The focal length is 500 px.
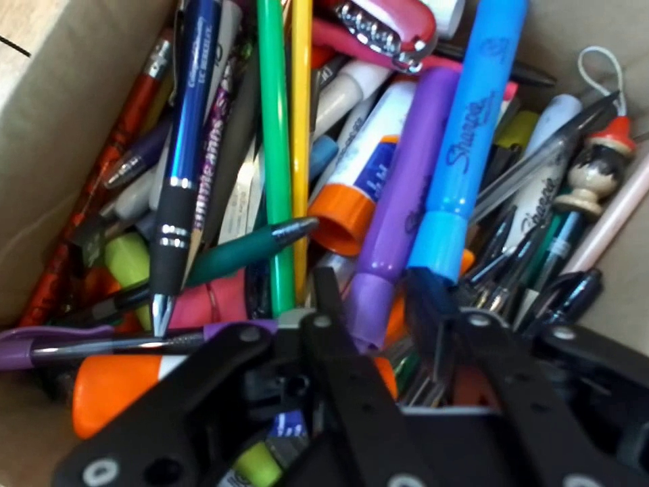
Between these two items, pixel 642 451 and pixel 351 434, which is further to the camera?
pixel 642 451

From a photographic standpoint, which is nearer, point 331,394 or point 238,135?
point 331,394

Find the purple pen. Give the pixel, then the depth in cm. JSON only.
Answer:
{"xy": [7, 351], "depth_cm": 16.3}

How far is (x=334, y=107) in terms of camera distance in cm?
21.6

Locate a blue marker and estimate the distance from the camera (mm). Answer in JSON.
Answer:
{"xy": [467, 148], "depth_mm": 181}

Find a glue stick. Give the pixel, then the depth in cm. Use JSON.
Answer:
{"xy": [362, 176], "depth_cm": 19.6}

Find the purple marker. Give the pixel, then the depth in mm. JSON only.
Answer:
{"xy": [410, 176], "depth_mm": 184}

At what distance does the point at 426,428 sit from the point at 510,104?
170 millimetres

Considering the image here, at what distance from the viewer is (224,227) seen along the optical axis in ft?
0.63

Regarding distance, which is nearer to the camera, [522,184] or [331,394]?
[331,394]

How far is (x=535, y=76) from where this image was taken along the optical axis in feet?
0.70

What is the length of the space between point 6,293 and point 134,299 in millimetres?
44

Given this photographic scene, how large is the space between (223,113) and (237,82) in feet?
0.05

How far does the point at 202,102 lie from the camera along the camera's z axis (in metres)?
0.18

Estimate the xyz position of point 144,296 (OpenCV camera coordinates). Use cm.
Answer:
(-6.7, 2.0, 17.9)

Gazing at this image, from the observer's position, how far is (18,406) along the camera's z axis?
0.17 meters

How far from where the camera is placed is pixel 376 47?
0.653 feet

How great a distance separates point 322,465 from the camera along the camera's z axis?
0.08 metres

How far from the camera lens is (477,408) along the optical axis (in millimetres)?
101

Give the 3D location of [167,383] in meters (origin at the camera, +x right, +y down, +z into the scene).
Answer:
(-0.032, 0.029, 0.099)

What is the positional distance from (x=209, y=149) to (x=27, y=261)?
0.08 metres
